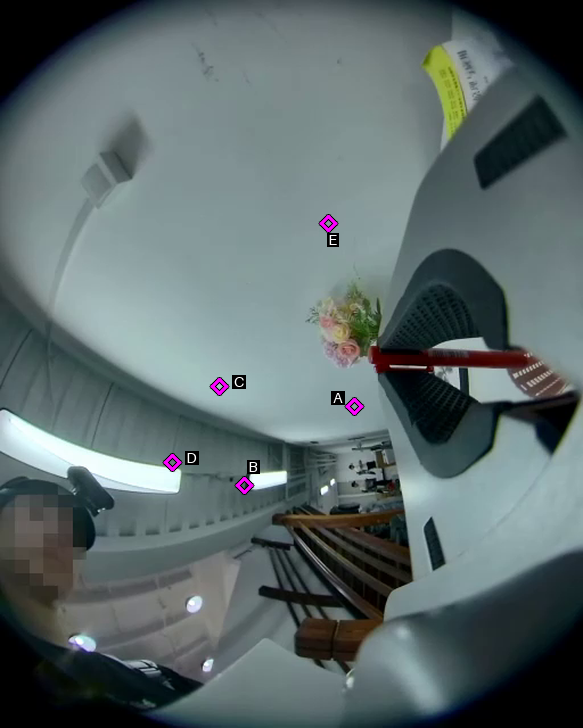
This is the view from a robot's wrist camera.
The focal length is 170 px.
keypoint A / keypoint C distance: 0.99 m
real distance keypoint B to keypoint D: 1.32 m
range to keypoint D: 1.34 m
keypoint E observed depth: 0.29 m
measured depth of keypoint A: 1.28 m
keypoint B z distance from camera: 2.22 m
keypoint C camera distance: 0.94 m
